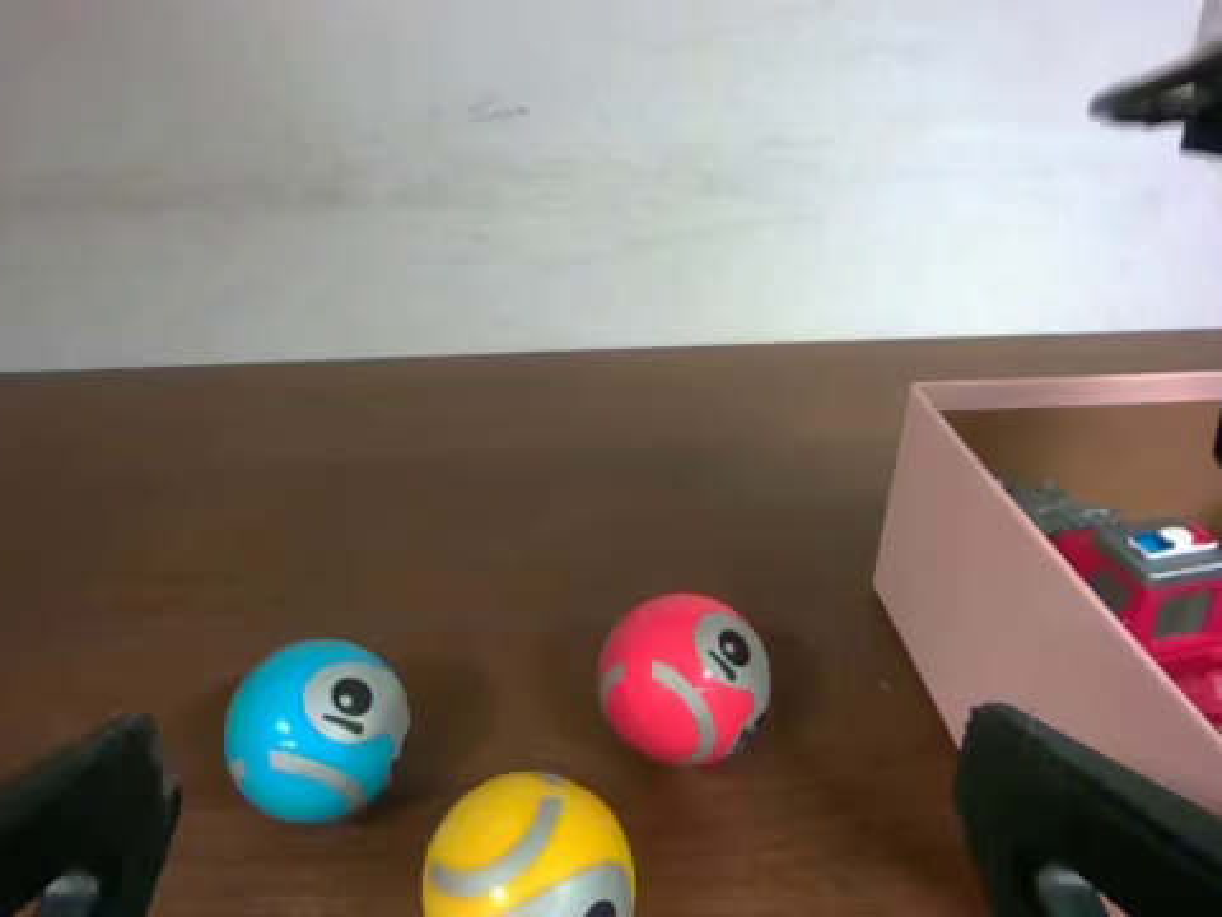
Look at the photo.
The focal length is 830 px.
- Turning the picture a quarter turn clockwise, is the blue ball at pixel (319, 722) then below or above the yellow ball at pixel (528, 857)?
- above
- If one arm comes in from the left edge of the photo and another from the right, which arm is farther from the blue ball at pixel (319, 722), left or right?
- right
